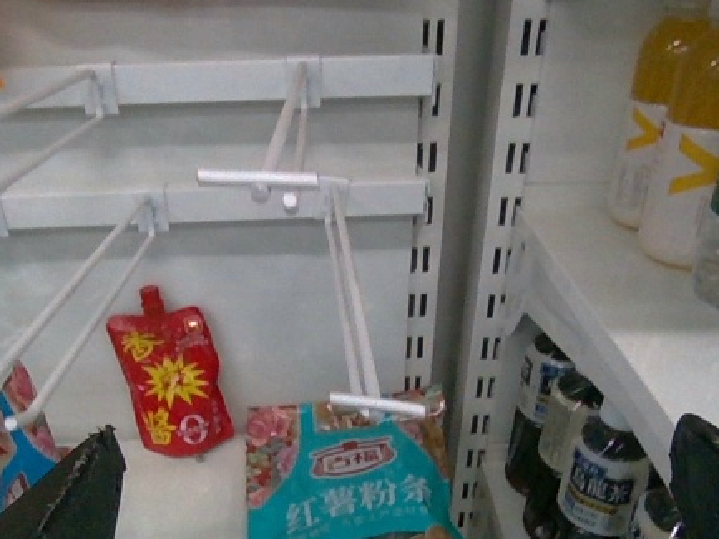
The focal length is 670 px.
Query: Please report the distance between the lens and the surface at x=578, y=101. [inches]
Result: 22.3
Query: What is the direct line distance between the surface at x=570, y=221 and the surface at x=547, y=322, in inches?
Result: 4.0
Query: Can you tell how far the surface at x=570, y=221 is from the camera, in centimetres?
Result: 57.5
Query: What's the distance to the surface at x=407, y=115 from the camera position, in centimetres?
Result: 55.9
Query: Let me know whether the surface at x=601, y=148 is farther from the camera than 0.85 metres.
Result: no
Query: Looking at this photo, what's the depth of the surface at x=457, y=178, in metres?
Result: 0.616
